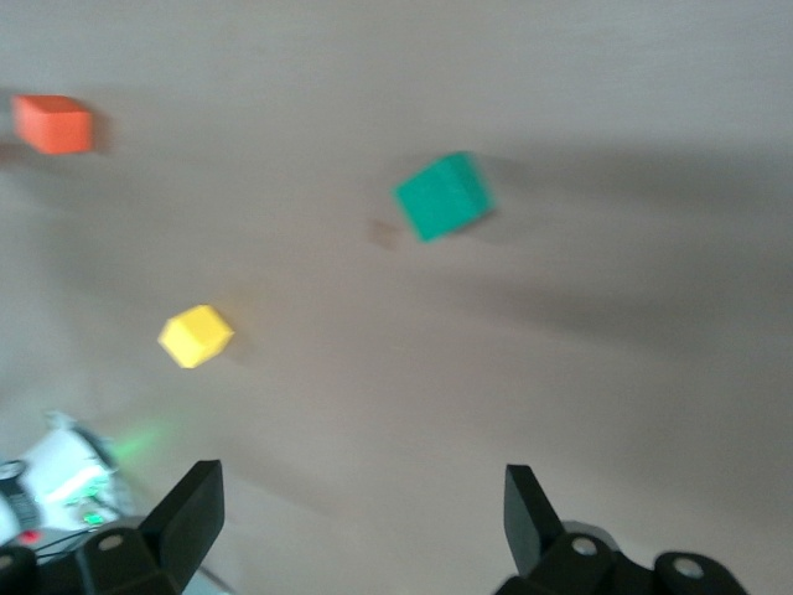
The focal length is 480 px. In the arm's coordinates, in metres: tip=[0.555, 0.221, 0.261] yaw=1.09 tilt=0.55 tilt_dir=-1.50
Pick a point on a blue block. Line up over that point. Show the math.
Blue block: at (447, 195)
Where the gripper would land: (534, 259)
Offset right in the picture ~ -0.055 m
Offset up in the picture ~ 0.056 m
Picture right, in the arm's axes = (cos(yaw), sin(yaw)) = (cos(1.09), sin(1.09)) = (0.462, 0.887)
Picture up, in the arm's axes = (-sin(yaw), cos(yaw)) = (-0.887, 0.462)
Move = offset right * picture right + offset up * picture up = -0.055 * (0.462, 0.887) + 0.056 * (-0.887, 0.462) = (-0.075, -0.023) m
New position = tip + move = (0.555, 0.221) + (-0.075, -0.023) = (0.480, 0.198) m
Length of the move = sqrt((-0.075)**2 + (-0.023)**2) = 0.078 m
Already lined up (within 0.02 m)? 0.078 >= 0.02, so no
